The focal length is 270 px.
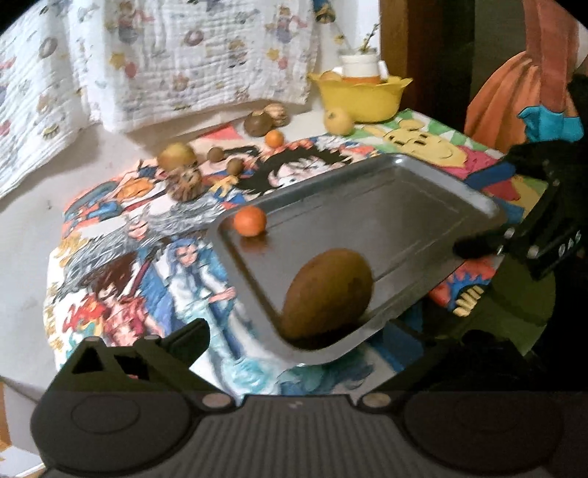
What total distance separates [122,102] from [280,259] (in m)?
0.343

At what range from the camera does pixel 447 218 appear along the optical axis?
277 mm

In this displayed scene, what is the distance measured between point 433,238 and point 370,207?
0.268 ft

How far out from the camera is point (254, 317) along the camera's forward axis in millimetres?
195

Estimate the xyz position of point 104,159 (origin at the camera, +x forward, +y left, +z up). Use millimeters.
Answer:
(386, 353, 175)

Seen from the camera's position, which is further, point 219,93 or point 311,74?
point 311,74

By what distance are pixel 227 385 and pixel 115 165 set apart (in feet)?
1.492

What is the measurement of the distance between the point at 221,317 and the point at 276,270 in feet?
0.213

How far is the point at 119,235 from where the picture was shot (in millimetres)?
293

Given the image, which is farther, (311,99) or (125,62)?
(311,99)

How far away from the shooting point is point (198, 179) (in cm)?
33.0

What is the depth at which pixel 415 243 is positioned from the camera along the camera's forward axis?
0.258 meters

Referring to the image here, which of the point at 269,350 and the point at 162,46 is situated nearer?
the point at 269,350

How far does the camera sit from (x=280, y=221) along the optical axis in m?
0.294

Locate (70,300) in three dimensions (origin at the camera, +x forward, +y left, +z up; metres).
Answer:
(0.206, 0.235, -0.048)

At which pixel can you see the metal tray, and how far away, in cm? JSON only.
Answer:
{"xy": [386, 220], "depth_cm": 28.5}

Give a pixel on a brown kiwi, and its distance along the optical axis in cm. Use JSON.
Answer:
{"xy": [328, 294], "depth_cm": 16.4}

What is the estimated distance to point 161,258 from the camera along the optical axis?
10.06 inches

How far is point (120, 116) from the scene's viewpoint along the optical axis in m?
0.309

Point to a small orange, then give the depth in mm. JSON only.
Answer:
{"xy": [250, 220], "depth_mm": 266}
